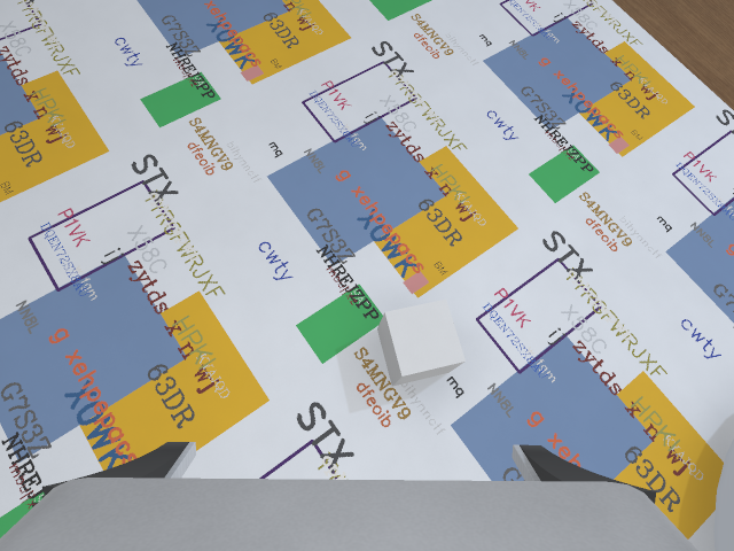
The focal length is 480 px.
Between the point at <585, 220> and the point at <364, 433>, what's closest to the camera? point at <364, 433>
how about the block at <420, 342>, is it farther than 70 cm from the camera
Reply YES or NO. NO.
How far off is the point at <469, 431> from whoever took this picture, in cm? 29.3
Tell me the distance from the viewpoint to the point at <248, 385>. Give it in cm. 29.0
